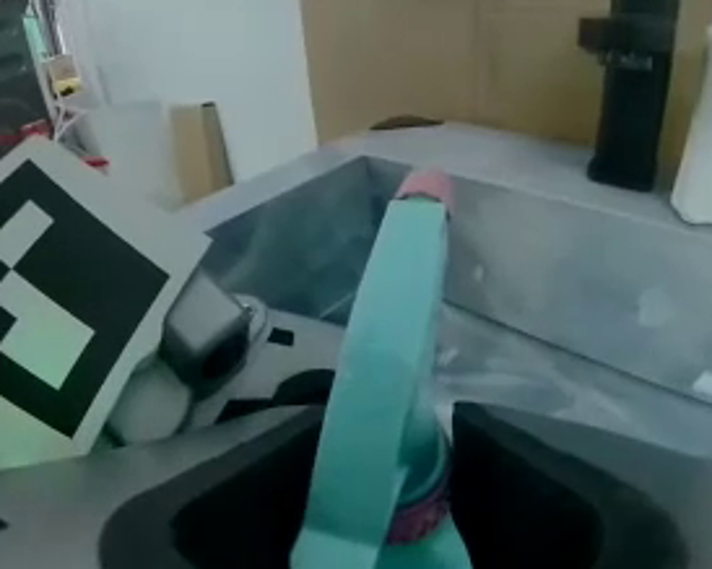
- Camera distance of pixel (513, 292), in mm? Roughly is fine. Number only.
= 298
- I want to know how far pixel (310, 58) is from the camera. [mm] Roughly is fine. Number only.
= 508
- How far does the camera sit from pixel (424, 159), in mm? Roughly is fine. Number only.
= 305
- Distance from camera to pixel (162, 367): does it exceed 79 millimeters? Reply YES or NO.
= YES
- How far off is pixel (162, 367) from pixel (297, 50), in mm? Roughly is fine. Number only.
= 560
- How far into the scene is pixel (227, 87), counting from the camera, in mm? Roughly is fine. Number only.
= 706
